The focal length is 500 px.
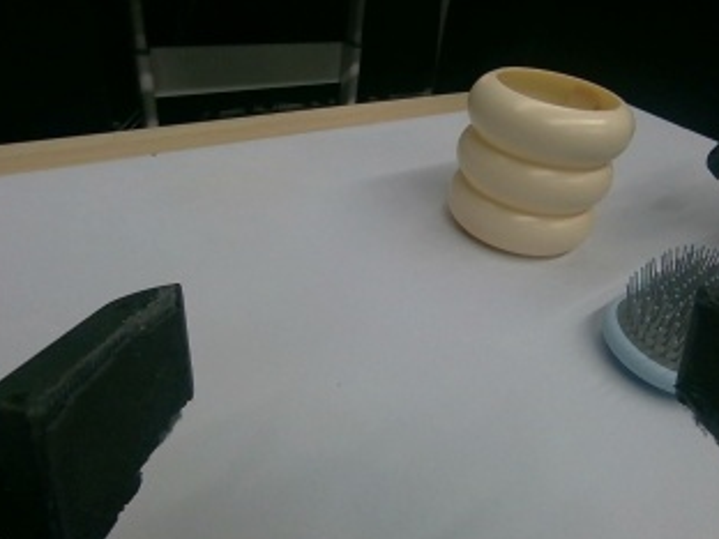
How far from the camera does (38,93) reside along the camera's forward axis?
1269mm

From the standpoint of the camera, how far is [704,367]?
0.257 feet

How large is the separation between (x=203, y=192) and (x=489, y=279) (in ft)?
0.658

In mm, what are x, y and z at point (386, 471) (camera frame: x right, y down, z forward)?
(11, 81, 199)

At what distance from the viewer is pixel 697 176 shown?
18.70 inches

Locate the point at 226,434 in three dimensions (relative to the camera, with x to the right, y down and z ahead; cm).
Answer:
(-5.3, 6.7, 20.6)

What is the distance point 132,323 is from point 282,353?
173 millimetres

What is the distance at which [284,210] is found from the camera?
34.1 centimetres

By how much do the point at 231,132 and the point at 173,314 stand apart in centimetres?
43.0

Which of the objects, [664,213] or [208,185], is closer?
[208,185]

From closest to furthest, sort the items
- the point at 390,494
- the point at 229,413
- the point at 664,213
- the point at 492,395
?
the point at 390,494 → the point at 229,413 → the point at 492,395 → the point at 664,213

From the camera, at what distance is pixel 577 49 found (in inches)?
53.05

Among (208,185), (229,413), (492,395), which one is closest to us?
(229,413)

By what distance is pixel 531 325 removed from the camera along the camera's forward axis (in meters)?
0.276

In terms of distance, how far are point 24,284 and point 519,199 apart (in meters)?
0.273

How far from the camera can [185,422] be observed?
0.684 ft

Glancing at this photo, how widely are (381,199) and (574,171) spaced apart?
138mm

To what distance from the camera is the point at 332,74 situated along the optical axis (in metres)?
1.870

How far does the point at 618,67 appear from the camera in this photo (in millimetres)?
1255

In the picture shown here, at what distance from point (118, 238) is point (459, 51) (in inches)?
63.87

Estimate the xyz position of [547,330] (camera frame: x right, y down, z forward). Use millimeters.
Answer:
(106, 34, 276)

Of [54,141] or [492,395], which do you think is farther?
[54,141]
